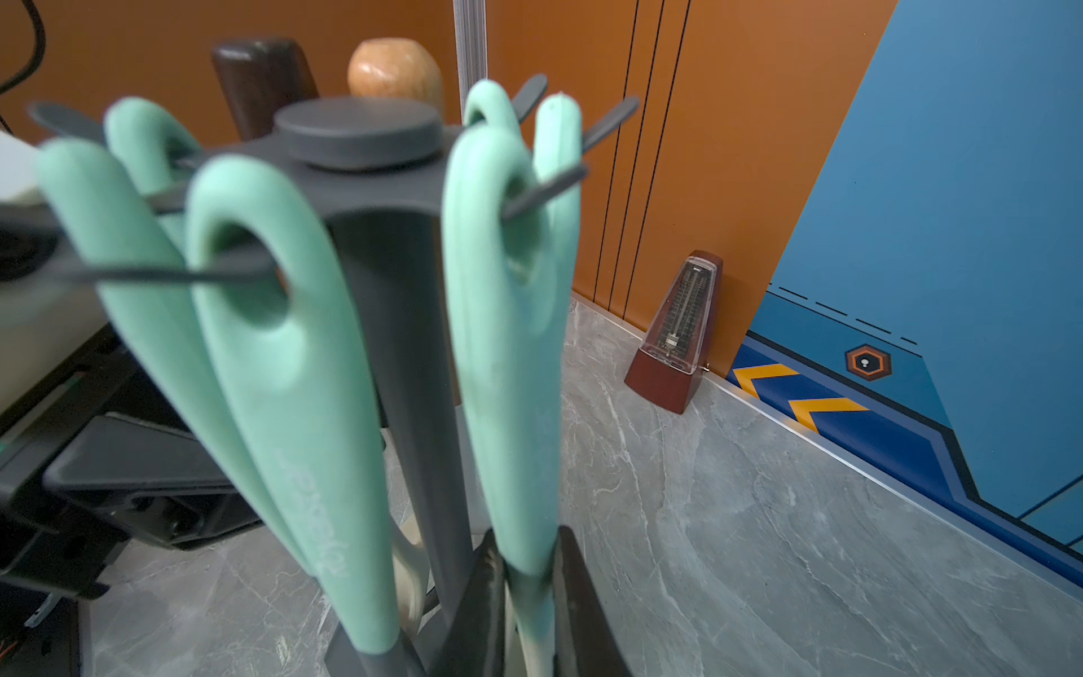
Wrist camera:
Jaw opening for the metronome?
Answer: Best guess: 3.0 inches.
Could you tell me how long the metronome is in the real world?
Answer: I'd guess 8.0 inches.
distance camera the metronome
Answer: Approximately 20.5 inches.
